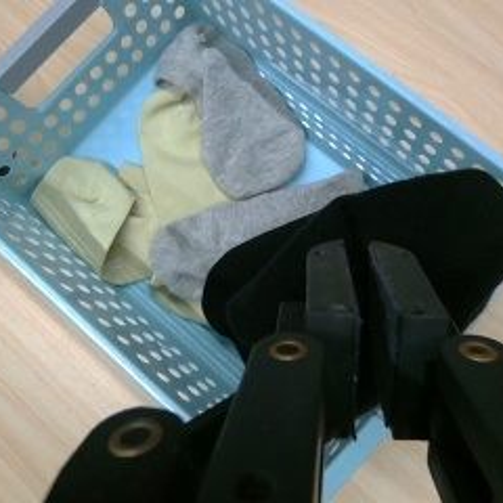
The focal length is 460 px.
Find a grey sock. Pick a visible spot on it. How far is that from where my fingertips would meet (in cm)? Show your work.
Where the fingertips would meet: pixel (353, 277), depth ≈ 11.2 cm
Grey sock: pixel (254, 139), depth ≈ 32.5 cm
Ahead = object depth - fingertip depth = 32.5 - 11.2 = 21.3 cm
Right of the fingertips ≈ -5.4 cm
Down from the fingertips ≈ -8.6 cm
Total distance = √(ahead² + right² + down²) = √(21.3² + (-5.4)² + (-8.6)²) = 23.6 cm
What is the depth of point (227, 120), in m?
0.32
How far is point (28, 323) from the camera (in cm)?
32.1
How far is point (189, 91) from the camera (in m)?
0.33
